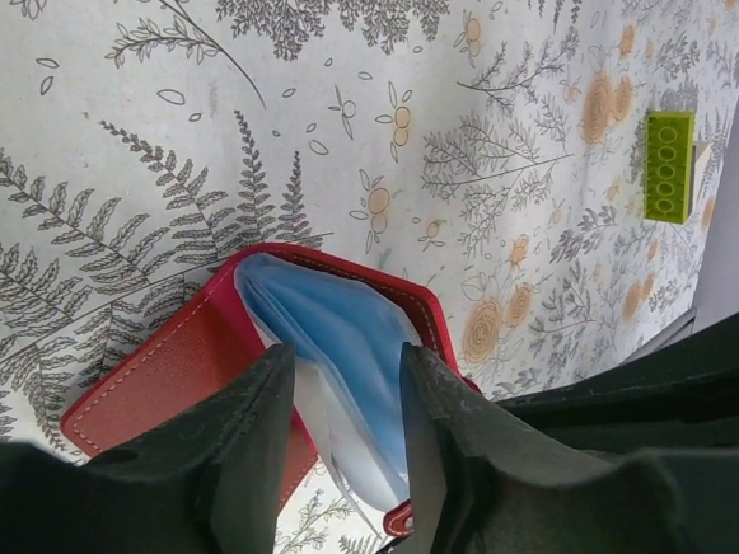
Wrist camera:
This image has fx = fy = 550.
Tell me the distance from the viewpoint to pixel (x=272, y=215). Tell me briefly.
Pixel (x=272, y=215) has a depth from the camera of 198 millimeters.
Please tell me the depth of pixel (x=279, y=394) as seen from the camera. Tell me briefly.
The camera's distance to pixel (x=279, y=394) comes out to 110 millimeters.
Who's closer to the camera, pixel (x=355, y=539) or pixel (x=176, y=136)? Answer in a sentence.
Between pixel (x=355, y=539) and pixel (x=176, y=136), the one more in the foreground is pixel (x=176, y=136).
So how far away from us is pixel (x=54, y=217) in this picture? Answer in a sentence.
From where the picture was taken, pixel (x=54, y=217) is about 146 millimeters away.
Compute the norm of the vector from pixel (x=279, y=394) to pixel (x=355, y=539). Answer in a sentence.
Measured point to point, pixel (x=279, y=394) and pixel (x=355, y=539) are 206 millimeters apart.
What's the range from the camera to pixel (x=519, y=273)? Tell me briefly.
The camera is separated from pixel (x=519, y=273) by 343 millimeters.
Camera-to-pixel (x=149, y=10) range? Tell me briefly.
The range from the camera to pixel (x=149, y=10) is 152 millimeters.
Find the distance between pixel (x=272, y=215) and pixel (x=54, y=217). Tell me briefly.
Going straight from pixel (x=272, y=215) to pixel (x=54, y=217) covers 73 millimeters.
